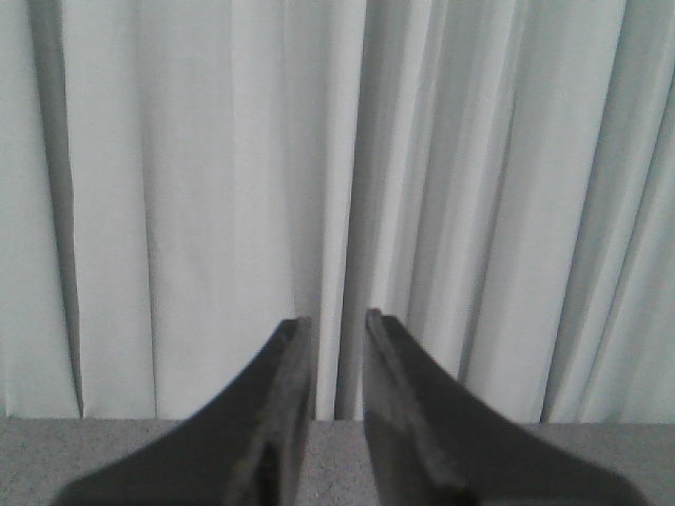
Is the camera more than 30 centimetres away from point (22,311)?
yes
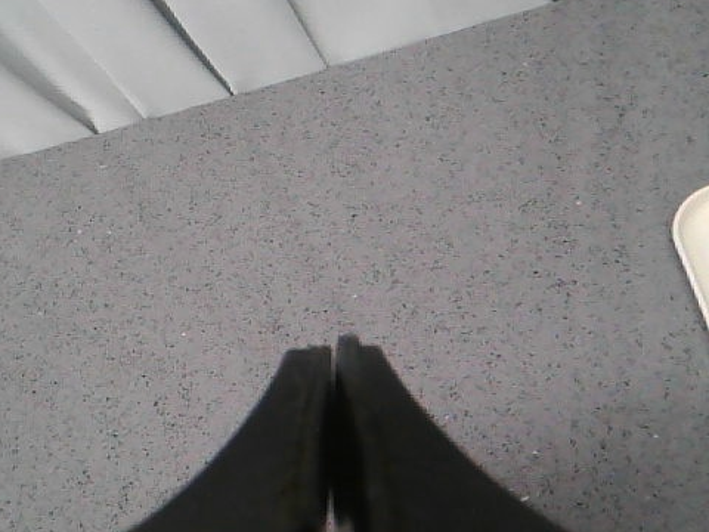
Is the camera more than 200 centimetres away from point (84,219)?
no
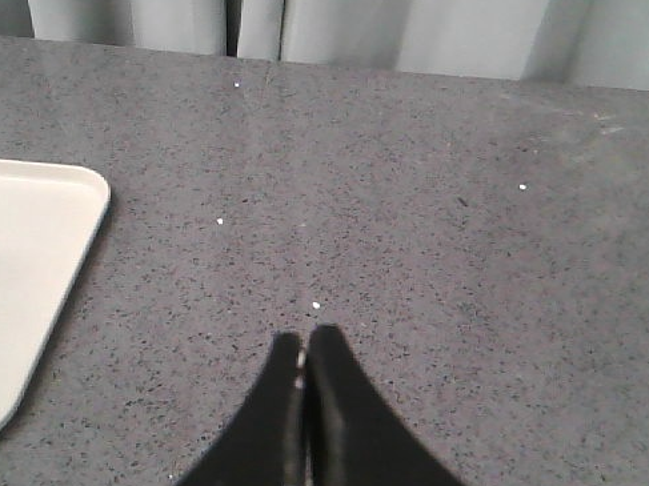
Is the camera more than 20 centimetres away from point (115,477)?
yes
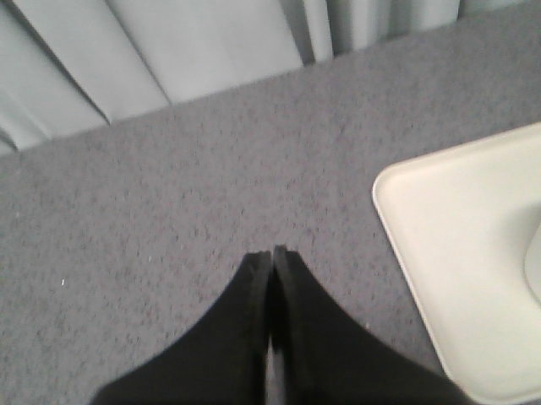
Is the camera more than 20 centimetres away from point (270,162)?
yes
